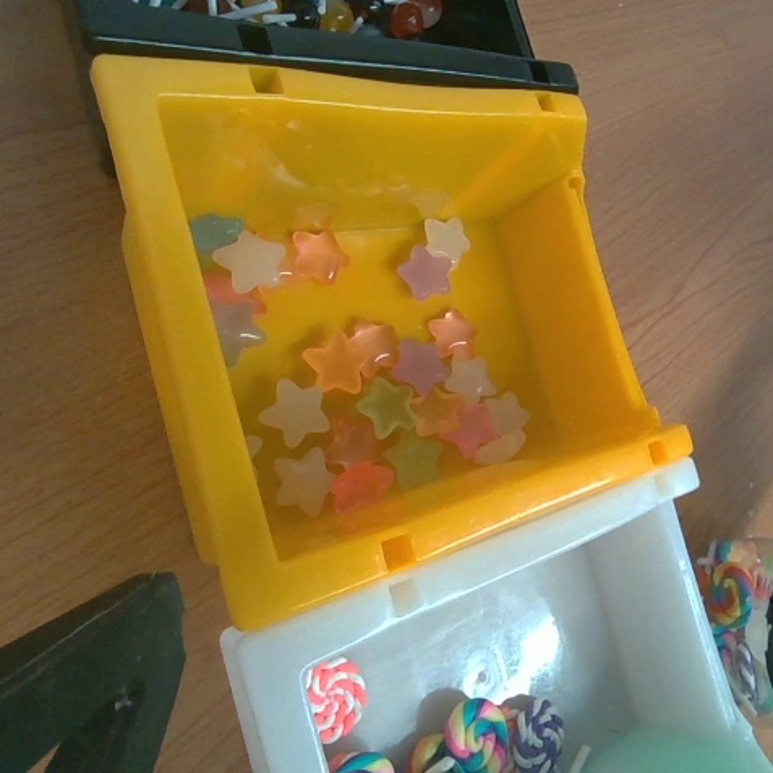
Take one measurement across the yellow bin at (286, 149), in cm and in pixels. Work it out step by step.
Physical size: about 12.0 cm
Edge pixels: (307, 71), (461, 546)
Apparent size = sqrt((461 - 307)^2 + (546 - 71)^2) = 499 px
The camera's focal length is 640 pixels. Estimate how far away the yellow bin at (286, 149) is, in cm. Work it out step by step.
Depth = focal length * physical size / apparent size = 640 * 12.0 / 499 = 15.4 cm
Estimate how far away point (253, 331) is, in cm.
20.1
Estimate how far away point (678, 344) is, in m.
0.333
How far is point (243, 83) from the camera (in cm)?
14.2
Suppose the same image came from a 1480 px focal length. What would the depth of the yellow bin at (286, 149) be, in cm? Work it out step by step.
Depth = focal length * physical size / apparent size = 1480 * 12.0 / 499 = 35.6 cm
